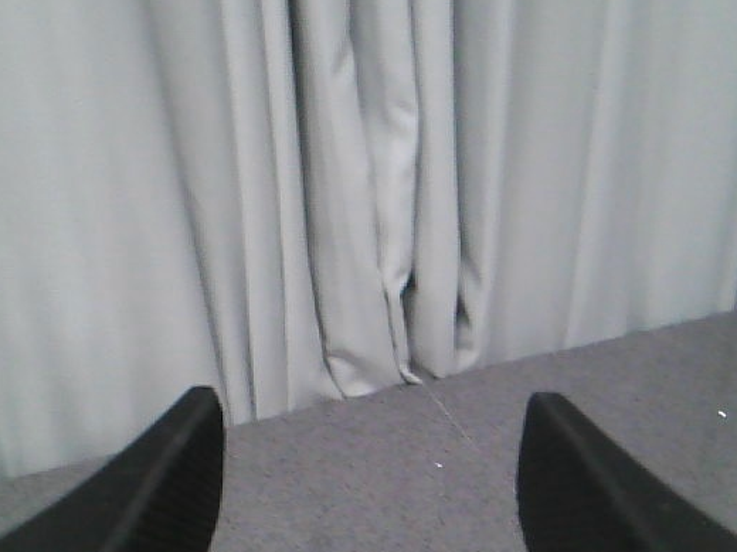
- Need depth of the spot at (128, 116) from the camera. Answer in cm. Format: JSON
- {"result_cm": 54.4}
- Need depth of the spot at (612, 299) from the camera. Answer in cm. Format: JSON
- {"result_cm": 84.6}
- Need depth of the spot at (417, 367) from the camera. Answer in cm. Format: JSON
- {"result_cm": 77.4}
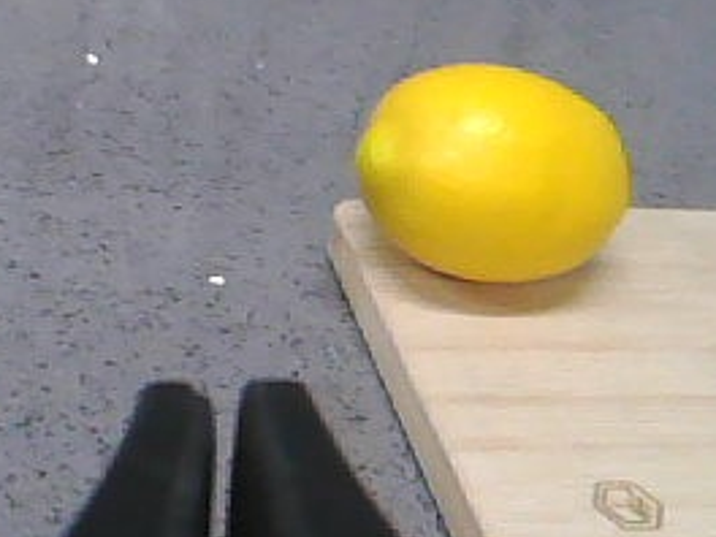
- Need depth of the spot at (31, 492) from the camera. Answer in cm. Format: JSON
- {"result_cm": 33.2}
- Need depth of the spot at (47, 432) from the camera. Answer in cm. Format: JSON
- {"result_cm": 34.9}
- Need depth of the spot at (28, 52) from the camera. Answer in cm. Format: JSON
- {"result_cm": 52.9}
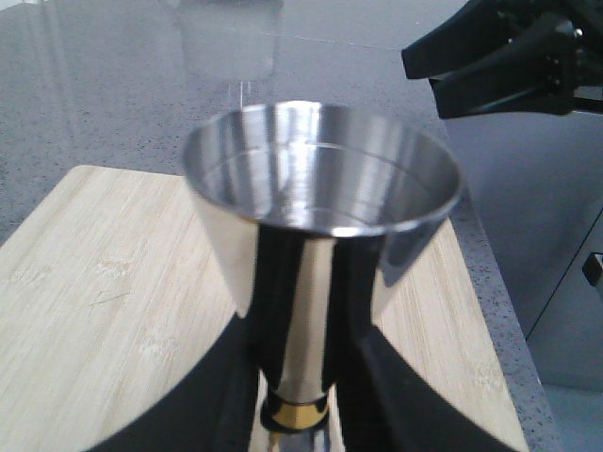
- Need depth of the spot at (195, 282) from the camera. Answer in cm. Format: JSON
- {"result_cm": 26.3}
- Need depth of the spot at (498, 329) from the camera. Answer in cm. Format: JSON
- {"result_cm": 28.0}
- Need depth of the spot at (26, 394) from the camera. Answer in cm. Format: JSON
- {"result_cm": 20.1}
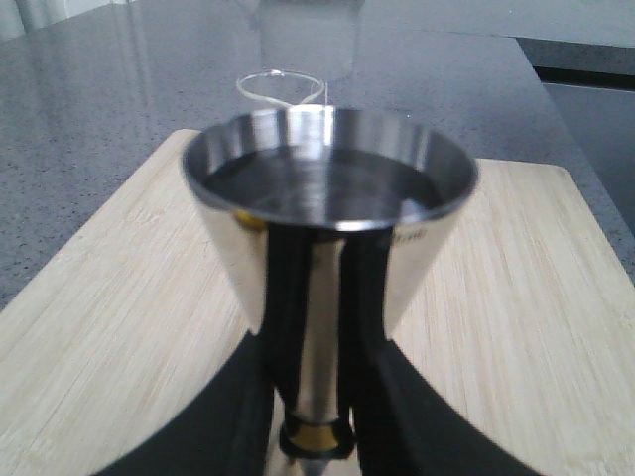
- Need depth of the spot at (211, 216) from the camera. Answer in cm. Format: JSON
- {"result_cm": 6.8}
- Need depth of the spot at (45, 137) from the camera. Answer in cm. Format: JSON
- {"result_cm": 38.6}
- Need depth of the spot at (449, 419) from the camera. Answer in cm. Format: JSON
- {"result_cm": 7.6}
